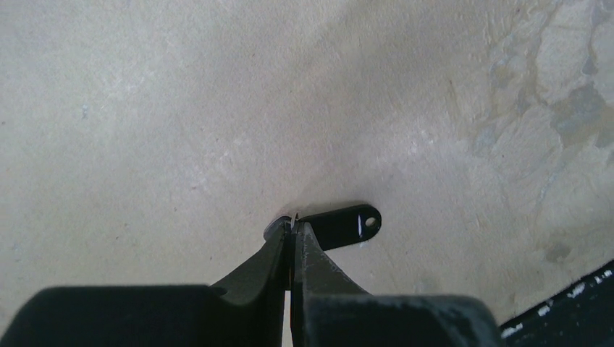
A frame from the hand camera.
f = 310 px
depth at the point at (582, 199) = 161 mm
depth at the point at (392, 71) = 143 mm
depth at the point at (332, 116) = 149 mm
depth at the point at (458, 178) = 158 mm
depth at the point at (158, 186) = 159 mm
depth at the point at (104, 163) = 156 mm
